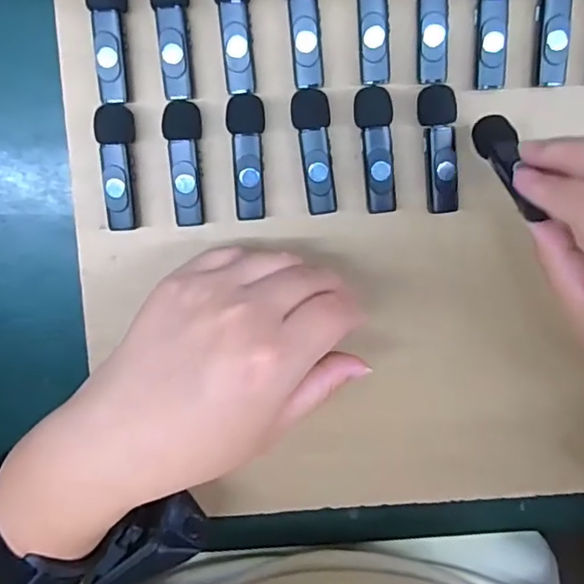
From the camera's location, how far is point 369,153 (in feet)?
0.899

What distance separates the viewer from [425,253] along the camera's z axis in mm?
301

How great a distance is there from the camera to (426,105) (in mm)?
271

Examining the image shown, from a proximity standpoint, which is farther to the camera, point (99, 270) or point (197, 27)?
point (99, 270)

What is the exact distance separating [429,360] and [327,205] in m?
0.109

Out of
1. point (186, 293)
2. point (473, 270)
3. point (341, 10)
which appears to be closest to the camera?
point (186, 293)

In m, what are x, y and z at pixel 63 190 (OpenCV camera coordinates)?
(-0.125, -0.057, 0.294)

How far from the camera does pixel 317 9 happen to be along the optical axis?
25.8cm

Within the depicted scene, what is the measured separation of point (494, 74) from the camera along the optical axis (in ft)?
0.874

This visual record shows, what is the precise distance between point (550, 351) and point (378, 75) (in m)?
0.178

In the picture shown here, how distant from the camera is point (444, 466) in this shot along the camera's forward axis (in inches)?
12.99

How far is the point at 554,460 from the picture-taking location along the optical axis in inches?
12.68

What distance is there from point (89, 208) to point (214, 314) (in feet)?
0.379

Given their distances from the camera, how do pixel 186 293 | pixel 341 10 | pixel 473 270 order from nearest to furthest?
pixel 186 293, pixel 341 10, pixel 473 270

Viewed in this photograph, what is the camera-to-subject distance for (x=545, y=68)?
10.50 inches

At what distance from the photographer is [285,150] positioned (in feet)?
0.945

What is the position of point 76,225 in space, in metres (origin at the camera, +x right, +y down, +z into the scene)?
(-0.117, -0.037, 0.293)

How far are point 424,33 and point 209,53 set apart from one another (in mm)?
112

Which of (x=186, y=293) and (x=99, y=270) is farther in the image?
(x=99, y=270)

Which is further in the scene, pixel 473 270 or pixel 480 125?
pixel 473 270

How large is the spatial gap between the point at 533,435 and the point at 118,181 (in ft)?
0.884

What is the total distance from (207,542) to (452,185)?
225 millimetres

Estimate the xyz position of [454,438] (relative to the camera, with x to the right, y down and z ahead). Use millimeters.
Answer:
(94, 82, 326)
